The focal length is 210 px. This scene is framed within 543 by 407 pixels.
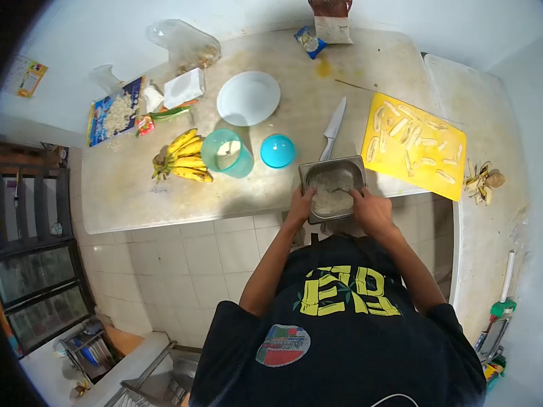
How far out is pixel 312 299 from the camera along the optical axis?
32.0 cm

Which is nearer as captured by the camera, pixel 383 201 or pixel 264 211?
pixel 383 201

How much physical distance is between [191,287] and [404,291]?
148.4 cm

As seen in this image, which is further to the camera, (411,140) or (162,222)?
(162,222)

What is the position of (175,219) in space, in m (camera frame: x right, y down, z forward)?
(-0.351, 0.055, 0.702)

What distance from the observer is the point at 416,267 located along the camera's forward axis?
350 millimetres

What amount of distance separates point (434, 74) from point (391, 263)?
836mm

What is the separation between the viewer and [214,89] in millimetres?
684

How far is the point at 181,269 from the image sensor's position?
4.651 ft

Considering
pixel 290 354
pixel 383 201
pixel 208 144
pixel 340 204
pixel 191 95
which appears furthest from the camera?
pixel 191 95

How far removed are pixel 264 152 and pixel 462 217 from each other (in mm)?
796

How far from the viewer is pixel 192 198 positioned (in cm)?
71.2

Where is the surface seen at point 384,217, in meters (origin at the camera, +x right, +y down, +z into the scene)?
(0.250, 0.031, 0.414)

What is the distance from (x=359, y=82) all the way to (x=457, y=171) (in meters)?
0.50

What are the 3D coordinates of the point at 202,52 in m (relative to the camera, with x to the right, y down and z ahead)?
(-0.292, -0.588, 0.627)

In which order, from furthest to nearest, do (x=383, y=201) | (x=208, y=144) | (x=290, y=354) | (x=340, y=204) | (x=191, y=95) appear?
1. (x=191, y=95)
2. (x=340, y=204)
3. (x=208, y=144)
4. (x=383, y=201)
5. (x=290, y=354)

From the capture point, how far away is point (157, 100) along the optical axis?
0.68 m

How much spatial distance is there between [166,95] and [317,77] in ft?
1.88

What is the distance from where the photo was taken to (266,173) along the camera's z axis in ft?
2.20

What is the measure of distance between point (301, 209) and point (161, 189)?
0.55 m

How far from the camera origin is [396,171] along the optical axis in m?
0.59

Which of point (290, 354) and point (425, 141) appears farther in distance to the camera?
point (425, 141)

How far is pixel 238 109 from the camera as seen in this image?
25.44 inches
